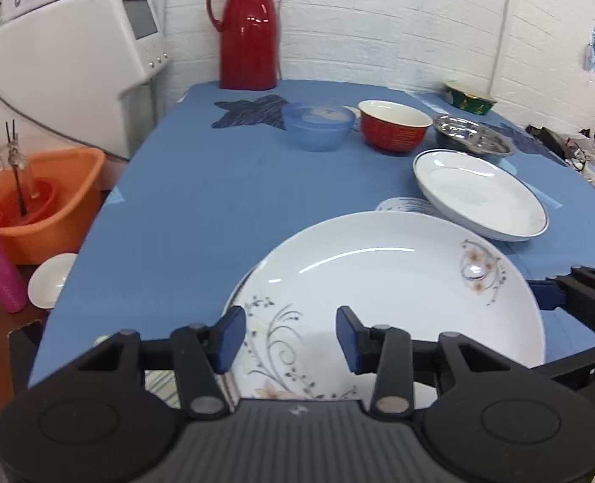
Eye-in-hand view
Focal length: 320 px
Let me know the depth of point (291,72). About 741 millimetres.
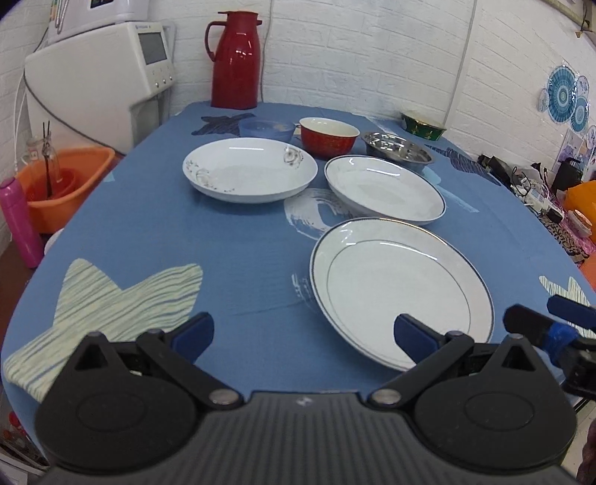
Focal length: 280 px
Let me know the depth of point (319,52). About 702 millimetres.
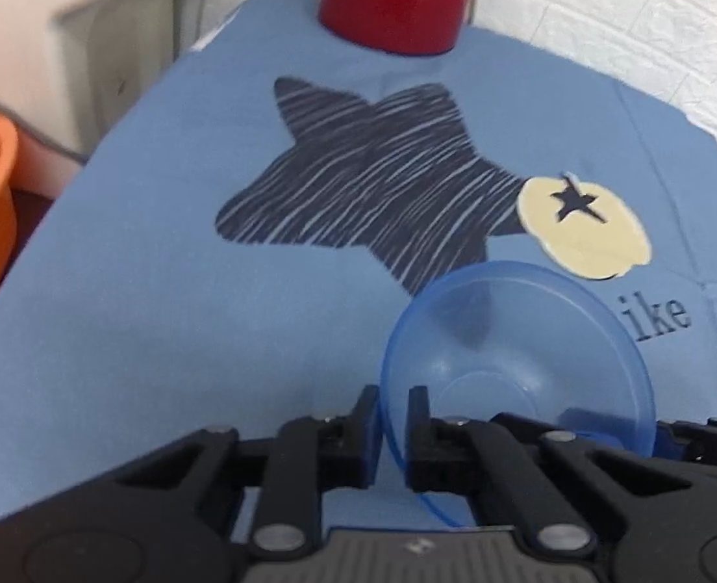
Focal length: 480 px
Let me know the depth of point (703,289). About 287 millimetres.
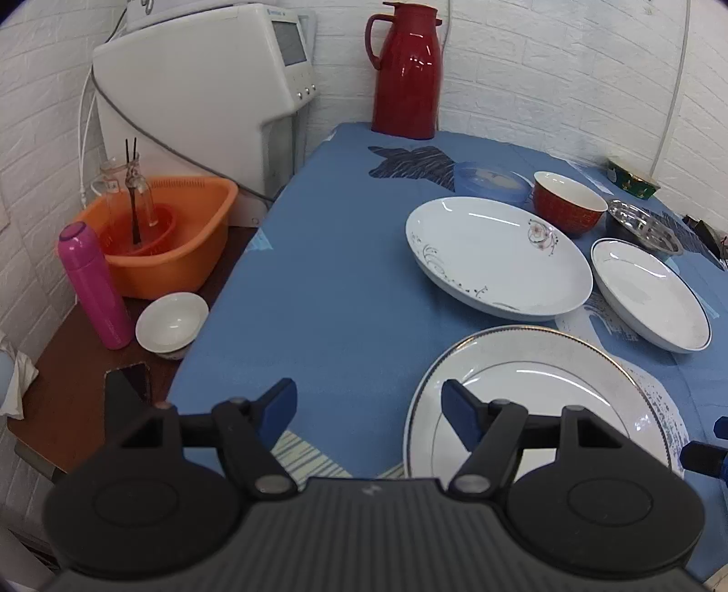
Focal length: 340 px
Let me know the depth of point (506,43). About 559 millimetres.
